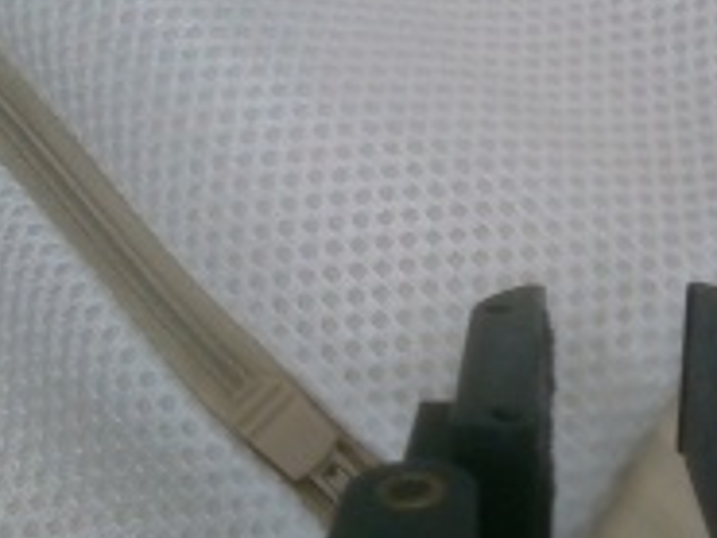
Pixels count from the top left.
[INFO] camera depth of the spot at pixel x=482, y=191: 14.3 centimetres
[INFO] the spot at pixel x=633, y=524 observed depth: 12.3 centimetres
[INFO] the spot at pixel x=94, y=303 depth (from camera): 14.0 centimetres
